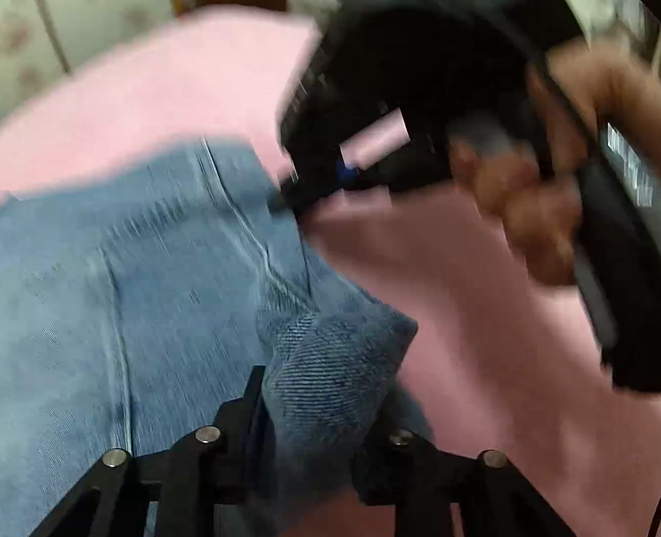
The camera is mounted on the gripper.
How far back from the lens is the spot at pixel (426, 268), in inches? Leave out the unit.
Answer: 7
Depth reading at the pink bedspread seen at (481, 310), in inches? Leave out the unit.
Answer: 6
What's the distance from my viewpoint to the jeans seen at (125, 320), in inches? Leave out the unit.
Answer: 6
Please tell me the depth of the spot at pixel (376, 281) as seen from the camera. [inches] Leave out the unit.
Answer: 7
